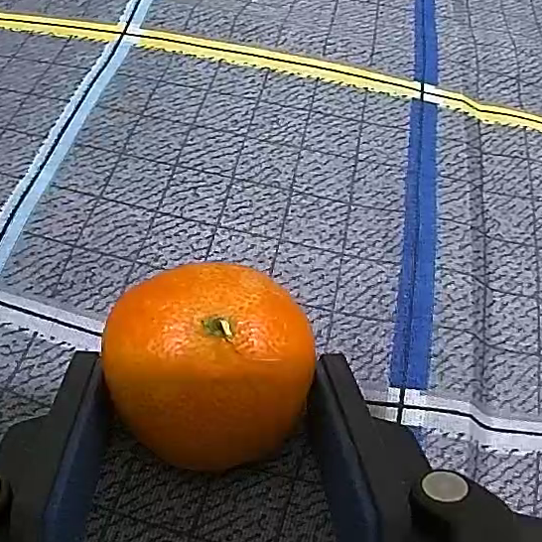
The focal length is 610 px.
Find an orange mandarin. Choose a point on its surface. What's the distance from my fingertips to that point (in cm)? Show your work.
Where the fingertips would meet: at (211, 384), depth ≈ 12.9 cm
Orange mandarin: at (209, 362), depth ≈ 9.9 cm
Ahead = object depth − fingertip depth = 9.9 − 12.9 = -3.0 cm
Right of the fingertips ≈ 0.0 cm
Down from the fingertips ≈ -1.2 cm
Straight-line distance = √(ahead² + right² + down²) = √((-3.0)² + 0.0² + (-1.2)²) = 3.2 cm
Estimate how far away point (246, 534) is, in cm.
10.7
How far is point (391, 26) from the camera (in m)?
0.216
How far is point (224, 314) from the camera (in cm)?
10.3
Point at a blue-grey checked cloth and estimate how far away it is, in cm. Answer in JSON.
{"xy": [411, 139], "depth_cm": 17.6}
